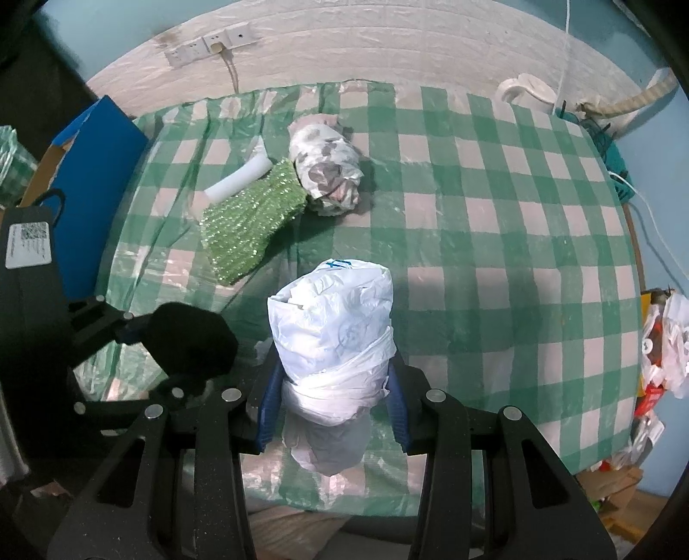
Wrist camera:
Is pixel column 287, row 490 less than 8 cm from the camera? No
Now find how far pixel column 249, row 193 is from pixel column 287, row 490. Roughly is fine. 24 cm
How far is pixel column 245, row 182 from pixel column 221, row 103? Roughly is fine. Approximately 14 cm.
